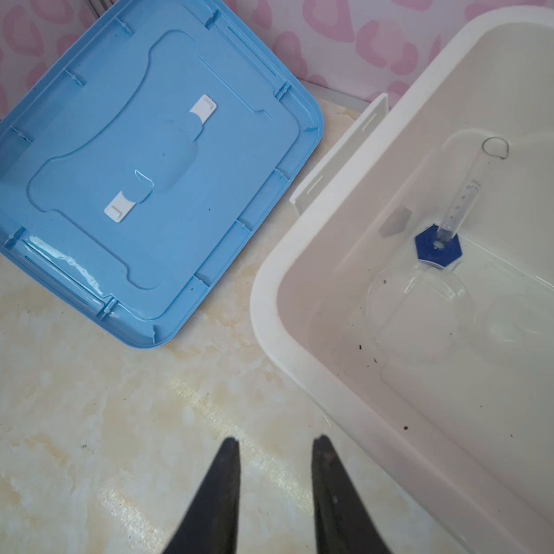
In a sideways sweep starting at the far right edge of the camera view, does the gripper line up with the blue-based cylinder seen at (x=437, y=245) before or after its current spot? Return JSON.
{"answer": "before"}
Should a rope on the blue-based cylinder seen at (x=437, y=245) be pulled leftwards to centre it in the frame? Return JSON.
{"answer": "yes"}
